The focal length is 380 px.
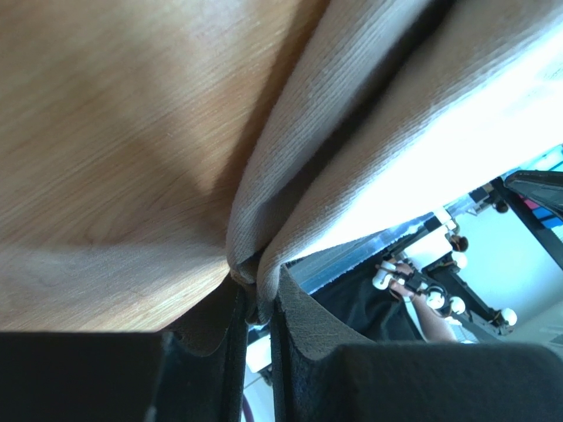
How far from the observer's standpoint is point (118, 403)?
0.03m

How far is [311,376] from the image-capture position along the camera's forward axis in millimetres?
44

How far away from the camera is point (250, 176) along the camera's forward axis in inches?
3.11

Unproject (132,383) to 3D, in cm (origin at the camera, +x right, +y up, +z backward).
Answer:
(-1.2, -1.4, -3.0)

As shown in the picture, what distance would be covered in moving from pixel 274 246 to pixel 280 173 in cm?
2.4

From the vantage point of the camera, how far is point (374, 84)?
0.224 feet

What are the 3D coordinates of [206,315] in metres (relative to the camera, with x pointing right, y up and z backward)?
(-0.017, -0.024, -0.086)

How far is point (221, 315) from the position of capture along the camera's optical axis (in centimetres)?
8.7

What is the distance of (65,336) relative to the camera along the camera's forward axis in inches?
1.26

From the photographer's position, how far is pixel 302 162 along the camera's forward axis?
78 millimetres

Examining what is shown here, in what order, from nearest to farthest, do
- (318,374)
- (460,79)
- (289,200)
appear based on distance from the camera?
(318,374), (460,79), (289,200)

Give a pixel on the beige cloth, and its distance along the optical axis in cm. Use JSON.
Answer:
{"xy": [339, 158], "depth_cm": 8.0}

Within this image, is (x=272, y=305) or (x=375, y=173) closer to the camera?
(x=375, y=173)

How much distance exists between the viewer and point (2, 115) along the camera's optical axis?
0.121 ft

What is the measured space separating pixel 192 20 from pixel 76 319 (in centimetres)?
10.0

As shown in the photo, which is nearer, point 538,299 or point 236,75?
point 236,75

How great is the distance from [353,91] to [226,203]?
0.04 meters
